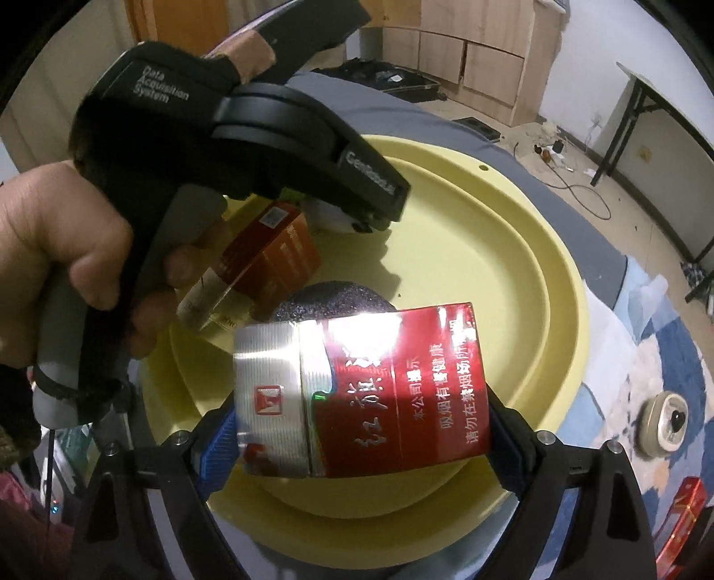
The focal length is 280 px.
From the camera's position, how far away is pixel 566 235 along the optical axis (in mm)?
208

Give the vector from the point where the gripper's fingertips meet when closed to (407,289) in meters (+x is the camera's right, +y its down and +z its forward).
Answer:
(0.031, -0.048, 0.060)

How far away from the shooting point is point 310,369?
0.296 ft

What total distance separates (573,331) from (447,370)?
0.315 ft

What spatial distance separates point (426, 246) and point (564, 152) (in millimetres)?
1627

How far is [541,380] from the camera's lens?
0.122 metres

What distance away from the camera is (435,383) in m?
0.088

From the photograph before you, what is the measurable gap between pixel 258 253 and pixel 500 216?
0.165m

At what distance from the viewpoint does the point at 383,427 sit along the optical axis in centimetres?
8.5

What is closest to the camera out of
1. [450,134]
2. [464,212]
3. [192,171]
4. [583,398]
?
[192,171]

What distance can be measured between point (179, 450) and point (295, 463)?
3.9cm

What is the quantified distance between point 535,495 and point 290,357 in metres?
0.085

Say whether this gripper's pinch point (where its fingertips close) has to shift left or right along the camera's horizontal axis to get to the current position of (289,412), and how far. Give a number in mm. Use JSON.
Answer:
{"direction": "left", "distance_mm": 25}

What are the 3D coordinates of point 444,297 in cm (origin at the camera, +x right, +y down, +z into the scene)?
(5.6, -0.6, 18.1)

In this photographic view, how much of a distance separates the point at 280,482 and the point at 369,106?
1.384 ft

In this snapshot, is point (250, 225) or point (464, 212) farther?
point (464, 212)

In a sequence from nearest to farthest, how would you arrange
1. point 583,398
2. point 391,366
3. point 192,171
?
point 192,171 < point 391,366 < point 583,398

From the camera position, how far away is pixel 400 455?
3.23 inches

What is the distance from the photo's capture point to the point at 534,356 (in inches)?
5.27

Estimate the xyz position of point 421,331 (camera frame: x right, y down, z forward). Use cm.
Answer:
(2.1, 0.9, 9.3)

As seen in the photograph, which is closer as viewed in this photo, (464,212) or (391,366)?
(391,366)

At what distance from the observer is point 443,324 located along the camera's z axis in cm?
9.3

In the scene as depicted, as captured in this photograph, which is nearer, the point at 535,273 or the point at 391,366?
the point at 391,366

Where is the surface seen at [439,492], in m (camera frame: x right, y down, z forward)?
(0.039, 0.092, 0.111)

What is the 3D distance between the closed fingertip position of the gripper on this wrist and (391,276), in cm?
8.9

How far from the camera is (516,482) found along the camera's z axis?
60mm

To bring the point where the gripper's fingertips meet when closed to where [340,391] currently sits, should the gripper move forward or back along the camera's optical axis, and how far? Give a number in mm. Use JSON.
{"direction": "back", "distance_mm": 41}
